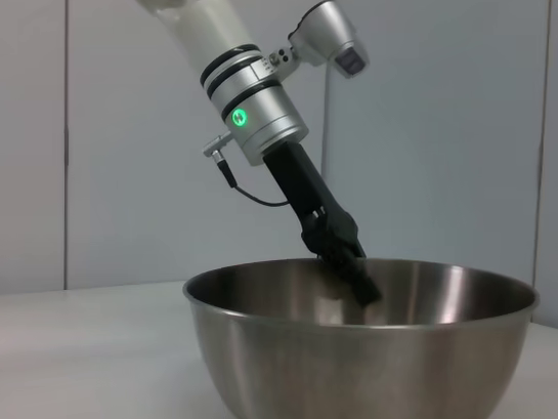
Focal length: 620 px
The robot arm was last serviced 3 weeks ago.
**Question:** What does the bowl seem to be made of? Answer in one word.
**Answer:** Metal

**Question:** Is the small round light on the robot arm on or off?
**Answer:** The small round light is on.

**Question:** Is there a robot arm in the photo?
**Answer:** Yes, a robot arm is in the photo.

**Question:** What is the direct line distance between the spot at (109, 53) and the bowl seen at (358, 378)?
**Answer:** 64.1 cm

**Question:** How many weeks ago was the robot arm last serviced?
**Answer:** The robot arm was last serviced 3 weeks ago.

